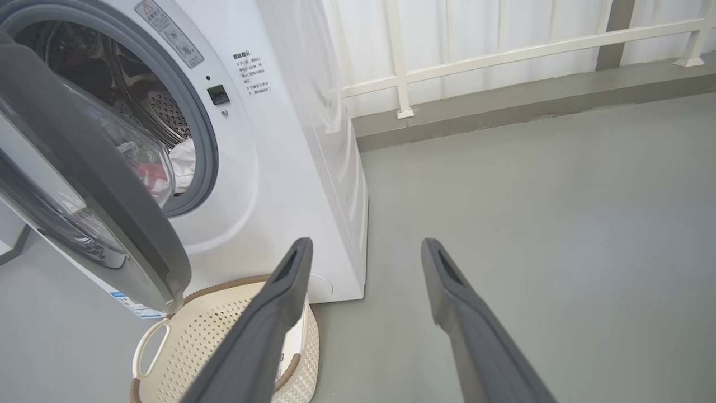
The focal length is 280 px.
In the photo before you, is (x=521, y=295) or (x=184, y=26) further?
(x=521, y=295)

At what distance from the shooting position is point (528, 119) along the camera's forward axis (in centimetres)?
101.6

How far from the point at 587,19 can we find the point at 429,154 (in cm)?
73.6

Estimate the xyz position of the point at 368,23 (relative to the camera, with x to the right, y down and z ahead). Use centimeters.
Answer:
(4.4, -77.0, 105.8)

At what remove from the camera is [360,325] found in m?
0.551

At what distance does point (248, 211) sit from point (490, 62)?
3.615ft

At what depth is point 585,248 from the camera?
0.545 m

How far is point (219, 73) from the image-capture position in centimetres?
33.2

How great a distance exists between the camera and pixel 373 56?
112.5 cm

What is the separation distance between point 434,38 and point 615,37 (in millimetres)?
634

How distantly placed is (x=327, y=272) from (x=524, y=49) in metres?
1.119

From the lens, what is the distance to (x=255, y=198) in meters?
0.427

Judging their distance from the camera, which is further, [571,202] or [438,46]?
[438,46]

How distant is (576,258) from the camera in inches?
21.05

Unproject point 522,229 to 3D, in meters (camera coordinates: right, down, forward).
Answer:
(0.384, 0.019, 0.631)

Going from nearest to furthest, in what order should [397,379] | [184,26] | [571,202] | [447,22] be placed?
[184,26]
[397,379]
[571,202]
[447,22]

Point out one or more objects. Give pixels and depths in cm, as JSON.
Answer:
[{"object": "white railing", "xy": [502, 55], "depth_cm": 102.6}]

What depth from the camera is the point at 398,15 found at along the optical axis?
1018 millimetres
